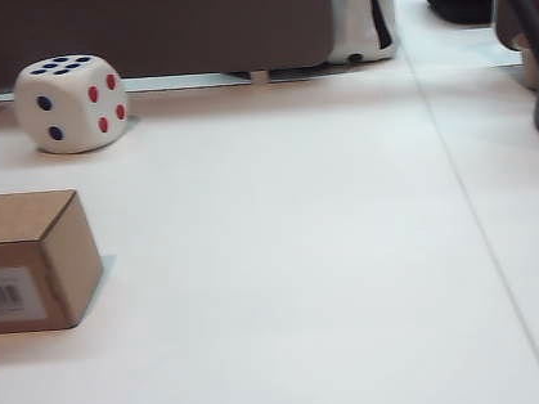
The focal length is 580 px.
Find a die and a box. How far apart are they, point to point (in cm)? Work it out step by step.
Die: at (68, 98), depth: about 56.7 cm
Box: at (12, 263), depth: about 34.5 cm
Offset in the image plane: about 15.6 cm
Depth offset = 56.7 - 34.5 = 22.2 cm
Total distance = sqrt(offset in the image plane^2 + depth offset^2) = sqrt(15.6^2 + 22.2^2) = 27.1 cm
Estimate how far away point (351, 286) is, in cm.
38.7
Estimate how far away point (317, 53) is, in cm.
72.1
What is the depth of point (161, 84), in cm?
77.5
